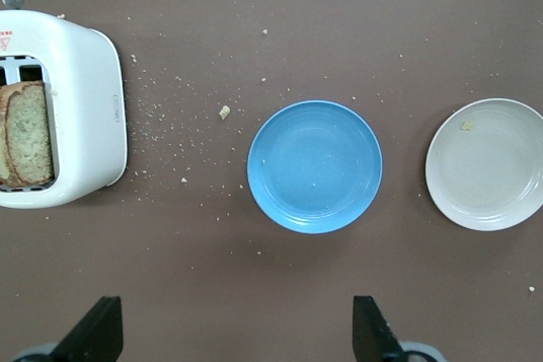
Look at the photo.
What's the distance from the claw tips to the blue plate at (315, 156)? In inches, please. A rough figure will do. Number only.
17
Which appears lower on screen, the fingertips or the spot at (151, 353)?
the spot at (151, 353)
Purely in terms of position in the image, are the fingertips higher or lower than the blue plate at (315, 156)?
lower
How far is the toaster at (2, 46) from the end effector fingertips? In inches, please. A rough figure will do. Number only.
16
